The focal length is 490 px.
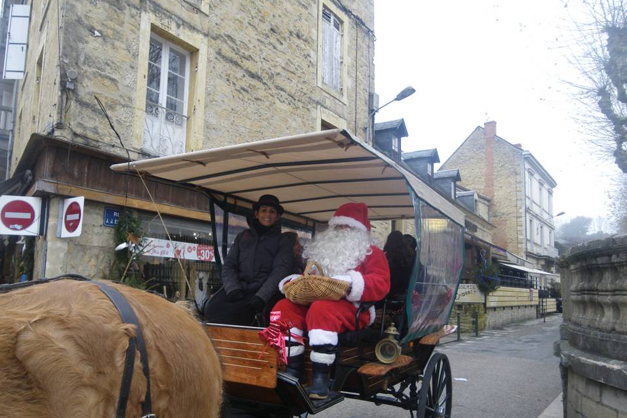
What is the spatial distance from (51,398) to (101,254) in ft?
23.4

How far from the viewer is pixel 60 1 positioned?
319 inches

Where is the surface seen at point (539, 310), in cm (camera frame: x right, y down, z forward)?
(1436, 647, 3110)

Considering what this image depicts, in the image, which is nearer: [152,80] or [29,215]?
[29,215]

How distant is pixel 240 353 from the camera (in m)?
3.37

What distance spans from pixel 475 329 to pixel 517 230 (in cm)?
2510

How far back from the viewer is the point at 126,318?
2.00 metres

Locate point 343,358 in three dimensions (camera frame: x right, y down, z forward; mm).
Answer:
(239, 1177, 3863)

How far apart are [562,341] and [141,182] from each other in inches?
281

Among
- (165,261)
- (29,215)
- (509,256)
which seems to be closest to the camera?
(29,215)

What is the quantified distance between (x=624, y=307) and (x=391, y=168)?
2178mm

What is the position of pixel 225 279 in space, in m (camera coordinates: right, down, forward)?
(-0.79, 0.63, 4.38)

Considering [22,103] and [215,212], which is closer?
[215,212]

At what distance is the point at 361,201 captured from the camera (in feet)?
19.2

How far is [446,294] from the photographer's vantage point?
5331 millimetres

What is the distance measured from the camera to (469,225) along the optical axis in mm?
30915

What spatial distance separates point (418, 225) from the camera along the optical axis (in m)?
4.01

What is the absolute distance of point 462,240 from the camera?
19.0 feet

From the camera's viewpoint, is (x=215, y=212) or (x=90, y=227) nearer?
(x=215, y=212)

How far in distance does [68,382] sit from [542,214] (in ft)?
164

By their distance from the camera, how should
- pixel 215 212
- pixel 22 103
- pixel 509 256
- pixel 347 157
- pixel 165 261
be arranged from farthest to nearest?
1. pixel 509 256
2. pixel 22 103
3. pixel 165 261
4. pixel 215 212
5. pixel 347 157

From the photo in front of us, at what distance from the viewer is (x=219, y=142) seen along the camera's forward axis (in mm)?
10501

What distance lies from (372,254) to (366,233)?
0.22m
